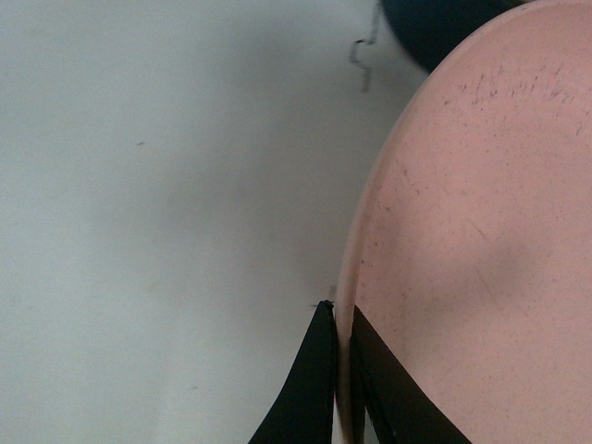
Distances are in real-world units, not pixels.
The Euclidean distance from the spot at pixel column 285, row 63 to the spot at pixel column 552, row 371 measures 233 millimeters.
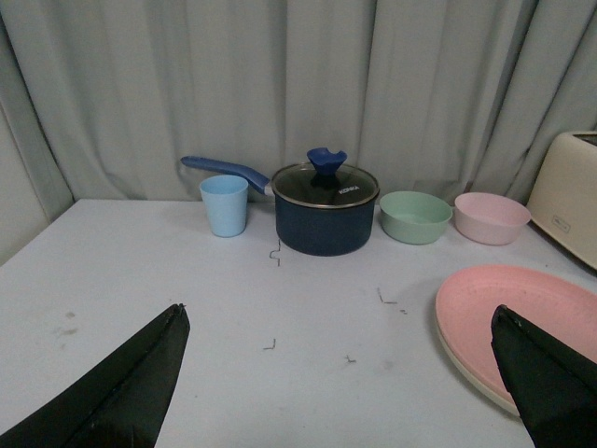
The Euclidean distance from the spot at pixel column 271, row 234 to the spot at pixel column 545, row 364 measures 562 millimeters.
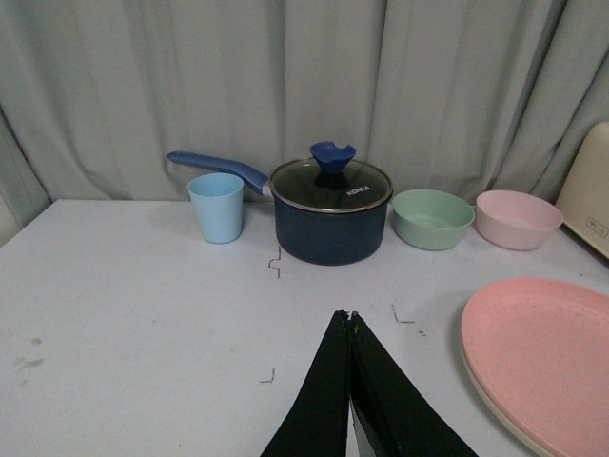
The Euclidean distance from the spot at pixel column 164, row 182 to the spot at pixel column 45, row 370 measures 339 millimeters.
